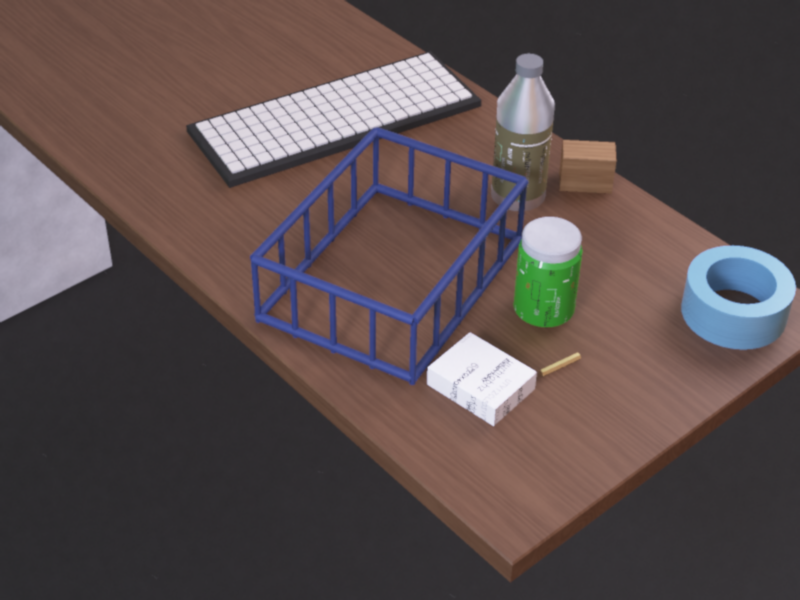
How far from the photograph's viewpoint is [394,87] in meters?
1.865

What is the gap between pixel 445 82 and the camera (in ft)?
6.151

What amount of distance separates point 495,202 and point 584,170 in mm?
113

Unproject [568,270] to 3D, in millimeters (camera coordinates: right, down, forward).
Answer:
(177, -31, 1504)

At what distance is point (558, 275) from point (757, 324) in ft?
0.718

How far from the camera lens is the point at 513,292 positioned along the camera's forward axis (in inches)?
63.10

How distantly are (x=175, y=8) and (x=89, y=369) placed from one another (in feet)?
2.357

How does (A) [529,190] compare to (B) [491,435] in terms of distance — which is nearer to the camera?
(B) [491,435]

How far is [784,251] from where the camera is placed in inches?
106.86

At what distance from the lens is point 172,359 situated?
248.3cm

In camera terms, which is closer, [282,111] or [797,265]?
[282,111]

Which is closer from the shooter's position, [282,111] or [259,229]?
[259,229]

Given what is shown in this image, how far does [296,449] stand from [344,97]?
707 millimetres

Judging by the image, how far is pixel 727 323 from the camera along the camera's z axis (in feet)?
4.988

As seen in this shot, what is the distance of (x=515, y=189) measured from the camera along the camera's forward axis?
5.206 ft

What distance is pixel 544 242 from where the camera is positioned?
1499 millimetres

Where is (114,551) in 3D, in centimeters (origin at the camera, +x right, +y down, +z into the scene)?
(-43.5, 38.3, 218.0)
